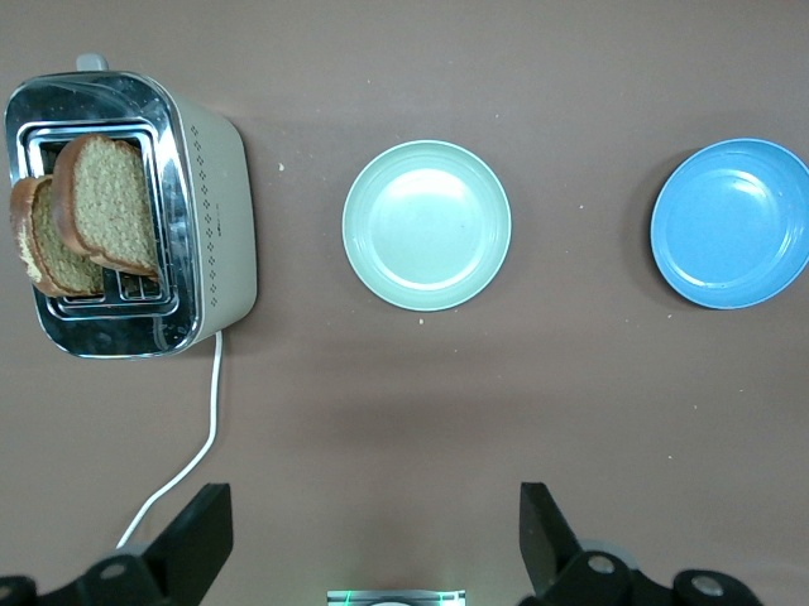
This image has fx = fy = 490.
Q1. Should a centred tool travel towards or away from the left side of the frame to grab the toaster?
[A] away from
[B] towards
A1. B

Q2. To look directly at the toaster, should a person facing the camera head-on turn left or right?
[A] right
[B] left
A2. A

